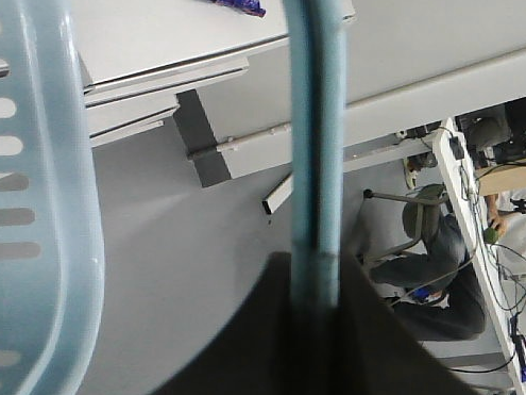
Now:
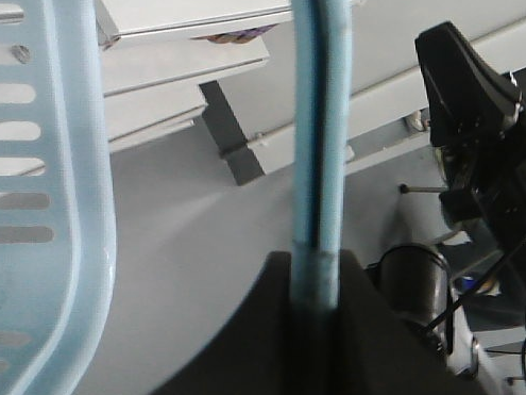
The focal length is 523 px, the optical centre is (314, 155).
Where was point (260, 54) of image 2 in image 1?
[240, 65]
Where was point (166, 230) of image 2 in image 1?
[125, 234]
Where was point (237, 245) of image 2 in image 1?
[198, 250]
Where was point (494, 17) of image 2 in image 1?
[478, 50]
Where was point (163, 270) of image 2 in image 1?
[119, 276]
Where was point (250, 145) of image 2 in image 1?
[219, 148]
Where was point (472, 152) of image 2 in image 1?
moved
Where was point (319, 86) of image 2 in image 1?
moved
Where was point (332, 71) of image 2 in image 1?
moved
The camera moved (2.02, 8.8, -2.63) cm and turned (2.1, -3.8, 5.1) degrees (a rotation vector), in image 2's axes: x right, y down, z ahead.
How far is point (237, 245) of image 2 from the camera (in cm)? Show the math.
Match in image 1: (198, 250)
Lens distortion: small
With the camera's turn undone = (198, 250) rotated by (-2.1, 3.8, -5.1) degrees = (243, 277)
Disparity in y = 277 - 245 = 32 px
Pixels from centre = 277 - 155 = 122 px
Depth = (focal length * move down - pixels from centre * move ahead) / disparity = (523 * 8.8 - 122 * (-2.63)) / 32 = (4602.4 - (-320.86)) / 32 = 4923.26 / 32 = 153.9 cm
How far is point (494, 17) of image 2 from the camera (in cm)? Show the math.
Match in image 1: (478, 50)
Lens distortion: small
With the camera's turn undone = (478, 50) rotated by (-2.1, 3.8, -5.1) degrees = (506, 52)
Disparity in y = 52 - 17 = 35 px
Pixels from centre = 52 - 155 = -103 px
Depth = (focal length * move down - pixels from centre * move ahead) / disparity = (523 * 8.8 - (-103) * (-2.63)) / 35 = (4602.4 - 270.89) / 35 = 4331.51 / 35 = 123.8 cm
